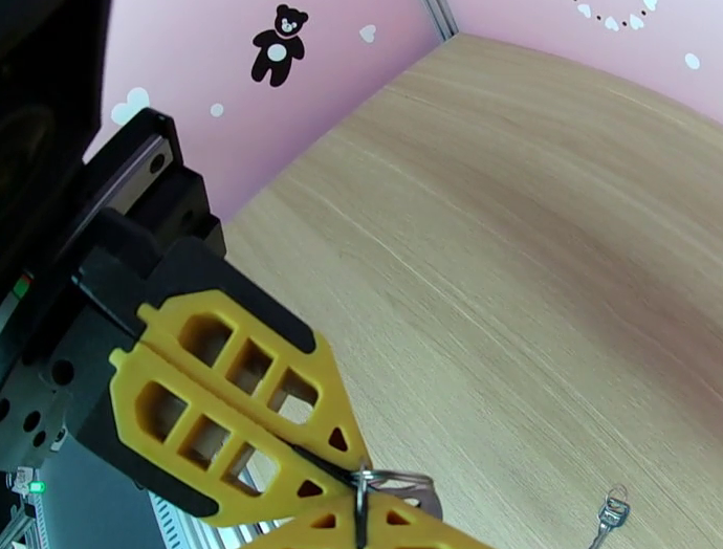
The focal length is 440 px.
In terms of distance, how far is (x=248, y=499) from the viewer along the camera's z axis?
8.3cm

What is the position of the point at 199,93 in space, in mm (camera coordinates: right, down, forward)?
(-264, -299, 642)

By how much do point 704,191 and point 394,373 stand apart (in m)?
0.395

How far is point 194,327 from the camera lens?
0.296ft

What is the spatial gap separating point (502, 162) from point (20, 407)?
1.723 feet

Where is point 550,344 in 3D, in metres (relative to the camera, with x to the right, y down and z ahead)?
(0.168, 0.060, 0.362)

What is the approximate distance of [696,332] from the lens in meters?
0.295

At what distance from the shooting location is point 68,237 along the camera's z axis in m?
0.086

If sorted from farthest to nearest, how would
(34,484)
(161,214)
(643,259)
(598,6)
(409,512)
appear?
(34,484) > (598,6) > (643,259) > (161,214) > (409,512)

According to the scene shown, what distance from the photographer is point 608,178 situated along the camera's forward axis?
1.388 ft

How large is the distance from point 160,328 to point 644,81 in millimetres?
658

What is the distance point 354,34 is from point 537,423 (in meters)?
0.700

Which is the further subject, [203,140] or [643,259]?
[203,140]

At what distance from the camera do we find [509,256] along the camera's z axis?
1.412 feet

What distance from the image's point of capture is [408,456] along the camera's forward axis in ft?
1.192

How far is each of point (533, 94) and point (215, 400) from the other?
0.610 metres

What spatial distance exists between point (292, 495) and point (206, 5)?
2.359 feet

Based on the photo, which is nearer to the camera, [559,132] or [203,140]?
[559,132]

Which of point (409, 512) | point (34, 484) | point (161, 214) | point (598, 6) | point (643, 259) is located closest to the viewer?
point (409, 512)

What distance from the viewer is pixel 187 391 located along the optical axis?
3.25 inches

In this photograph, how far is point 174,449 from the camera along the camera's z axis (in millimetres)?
79

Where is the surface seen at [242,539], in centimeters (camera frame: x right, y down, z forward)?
(-12.3, 27.2, 38.1)

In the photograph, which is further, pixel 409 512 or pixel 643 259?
pixel 643 259
